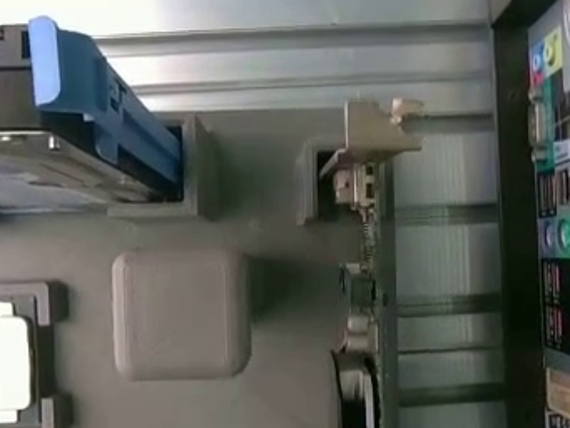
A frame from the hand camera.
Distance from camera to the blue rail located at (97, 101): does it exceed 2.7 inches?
yes

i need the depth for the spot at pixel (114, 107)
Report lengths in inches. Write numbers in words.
six inches

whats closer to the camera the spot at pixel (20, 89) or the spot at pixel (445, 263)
the spot at pixel (20, 89)

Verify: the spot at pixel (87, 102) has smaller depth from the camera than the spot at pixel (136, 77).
yes

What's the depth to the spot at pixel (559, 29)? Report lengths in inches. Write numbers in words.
ten inches

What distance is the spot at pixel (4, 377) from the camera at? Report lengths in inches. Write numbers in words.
ten inches

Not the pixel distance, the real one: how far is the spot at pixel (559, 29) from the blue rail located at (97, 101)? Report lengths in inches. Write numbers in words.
seven inches

